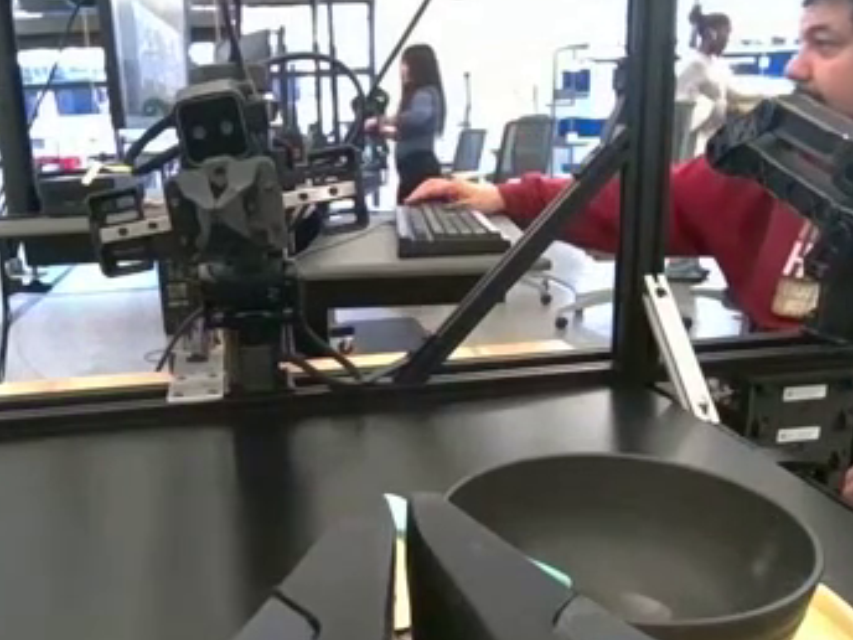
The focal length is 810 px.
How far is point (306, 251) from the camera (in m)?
1.197
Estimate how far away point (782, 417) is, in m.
0.792
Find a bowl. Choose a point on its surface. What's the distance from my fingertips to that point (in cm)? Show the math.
Where the fingertips would meet: at (403, 534), depth ≈ 11.0 cm
Bowl: at (695, 559), depth ≈ 36.9 cm
Forward = object depth - fingertip depth = 36.9 - 11.0 = 25.9 cm
Right of the fingertips ≈ 15.9 cm
Down from the fingertips ≈ 5.7 cm
Distance = sqrt(forward^2 + right^2 + down^2) = sqrt(25.9^2 + 15.9^2 + 5.7^2) = 30.9 cm
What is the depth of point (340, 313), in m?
1.106
